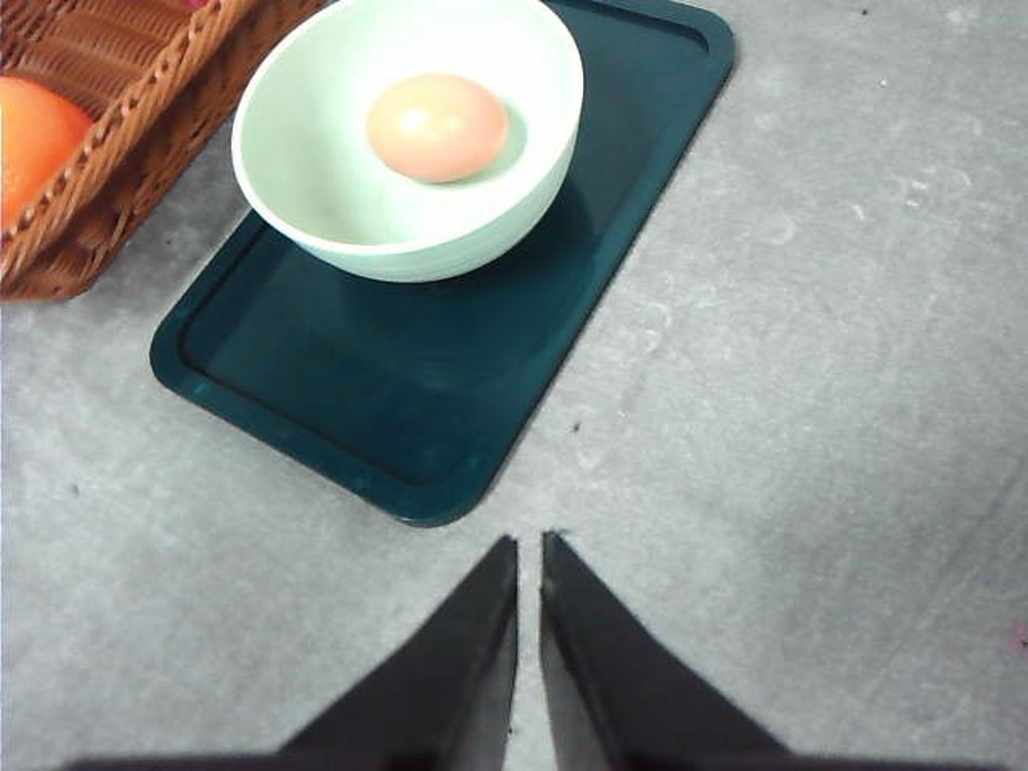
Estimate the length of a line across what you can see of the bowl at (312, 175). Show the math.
Real size ≈ 12.4 cm
Opposite edges: (232, 141), (574, 141)
Apparent size = 574 − 232 = 342 px
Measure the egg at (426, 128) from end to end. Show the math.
Real size ≈ 5.8 cm
Opposite edges: (367, 128), (506, 128)
Apparent size = 506 − 367 = 139 px
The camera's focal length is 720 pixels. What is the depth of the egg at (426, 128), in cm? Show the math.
Distance from the camera = focal length × real size / apparent size = 720 × 5.8 / 139 = 30.0 cm
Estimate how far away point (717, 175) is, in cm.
31.3
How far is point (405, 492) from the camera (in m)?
0.266
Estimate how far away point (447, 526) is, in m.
0.268
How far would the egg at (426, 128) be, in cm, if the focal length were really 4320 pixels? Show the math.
Distance from the camera = focal length × real size / apparent size = 4320 × 5.8 / 139 = 180.3 cm
